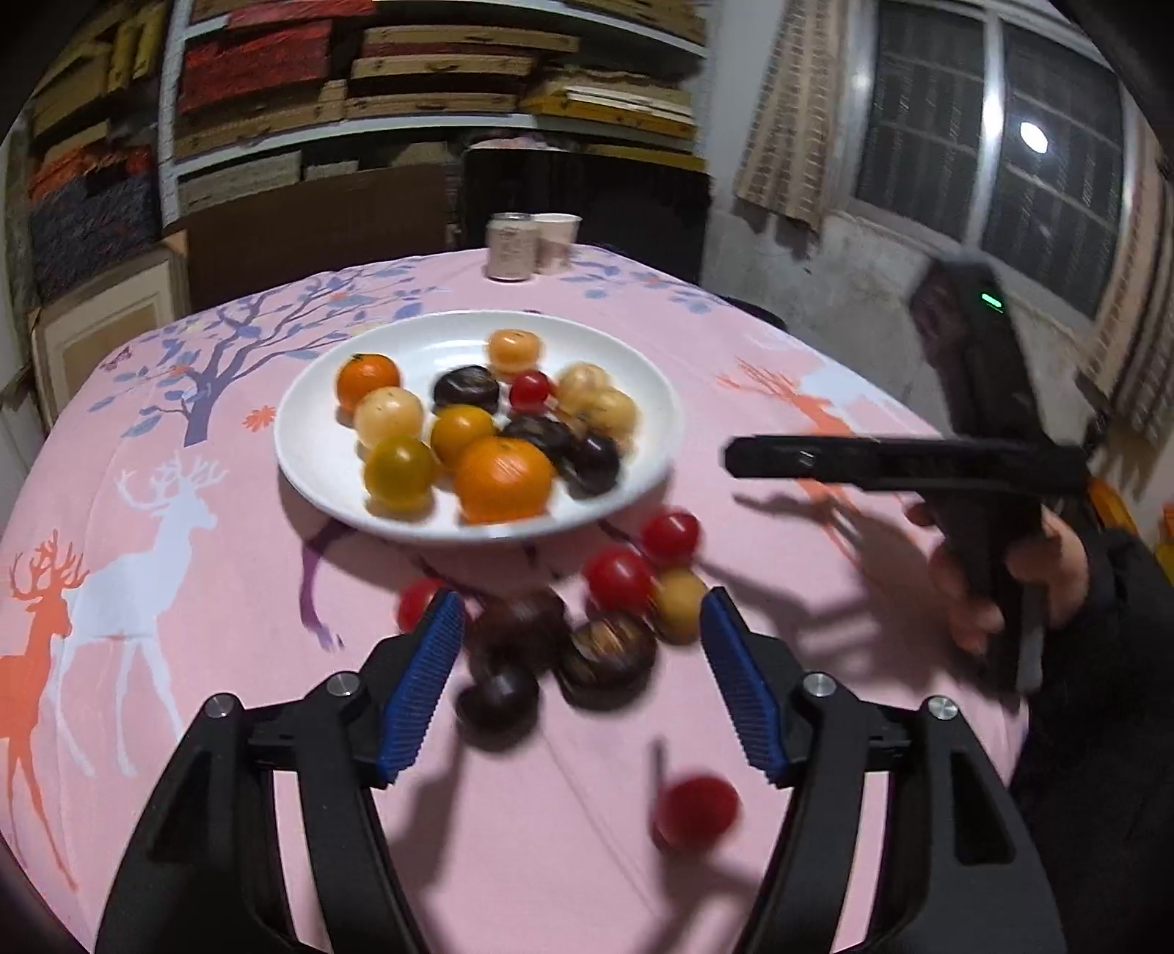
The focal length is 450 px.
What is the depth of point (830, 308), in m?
1.351
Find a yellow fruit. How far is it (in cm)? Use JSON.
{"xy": [389, 412], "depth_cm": 23.7}
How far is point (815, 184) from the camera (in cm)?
108.6
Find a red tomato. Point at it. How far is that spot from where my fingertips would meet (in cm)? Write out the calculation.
Where the fingertips would meet: pixel (579, 601), depth ~ 13.1 cm
Red tomato: pixel (617, 574), depth ~ 18.8 cm
Forward = object depth - fingertip depth = 18.8 - 13.1 = 5.7 cm
Right of the fingertips ~ 1.6 cm
Down from the fingertips ~ 0.4 cm
Distance = sqrt(forward**2 + right**2 + down**2) = sqrt(5.7**2 + 1.6**2 + 0.4**2) = 5.9 cm
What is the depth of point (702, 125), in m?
1.417
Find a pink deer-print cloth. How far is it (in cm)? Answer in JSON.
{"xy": [202, 577], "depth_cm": 17.3}
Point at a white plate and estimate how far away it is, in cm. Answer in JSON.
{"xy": [320, 461], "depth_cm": 23.3}
